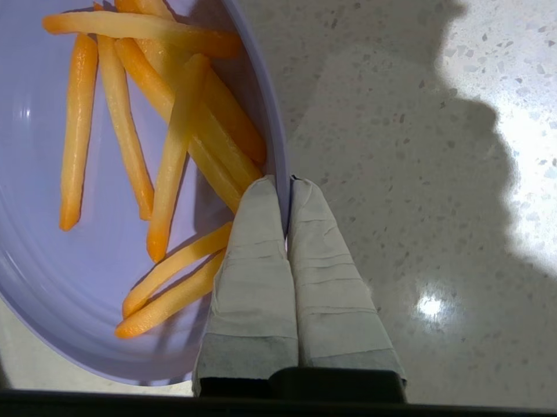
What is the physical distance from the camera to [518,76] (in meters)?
0.162

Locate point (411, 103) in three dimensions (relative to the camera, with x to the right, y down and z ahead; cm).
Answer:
(6.0, -4.8, 17.8)

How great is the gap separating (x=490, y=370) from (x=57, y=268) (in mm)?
245

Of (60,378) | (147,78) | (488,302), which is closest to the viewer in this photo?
(147,78)

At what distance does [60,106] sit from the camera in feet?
0.623

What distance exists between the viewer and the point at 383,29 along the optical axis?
0.172 m

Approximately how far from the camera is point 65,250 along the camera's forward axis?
0.666ft

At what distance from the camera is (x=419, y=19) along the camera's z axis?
16.6 cm

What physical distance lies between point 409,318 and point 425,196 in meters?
0.072

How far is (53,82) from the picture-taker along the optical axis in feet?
0.610

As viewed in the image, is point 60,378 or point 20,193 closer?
point 20,193

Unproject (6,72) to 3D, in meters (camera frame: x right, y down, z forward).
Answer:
(-0.144, -0.073, 0.185)

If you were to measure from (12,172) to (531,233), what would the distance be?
0.270 m

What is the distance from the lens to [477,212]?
18.4 centimetres

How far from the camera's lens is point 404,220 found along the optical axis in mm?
198
